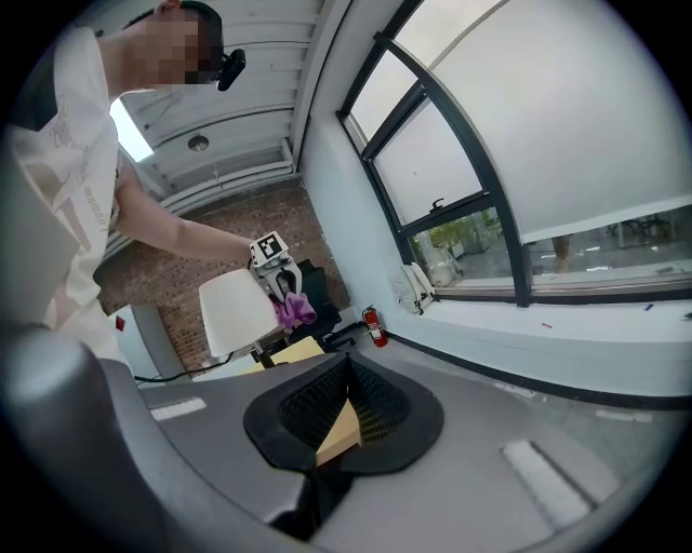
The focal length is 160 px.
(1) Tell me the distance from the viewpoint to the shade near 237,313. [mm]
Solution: Close to 318mm.
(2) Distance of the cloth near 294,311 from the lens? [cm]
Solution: Approximately 40.7cm.
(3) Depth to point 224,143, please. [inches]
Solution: Depth: 53.6in.
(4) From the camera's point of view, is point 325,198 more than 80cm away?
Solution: yes
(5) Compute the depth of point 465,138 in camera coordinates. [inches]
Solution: About 25.2in from the camera.
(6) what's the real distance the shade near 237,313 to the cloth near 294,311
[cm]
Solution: Around 14.0cm.
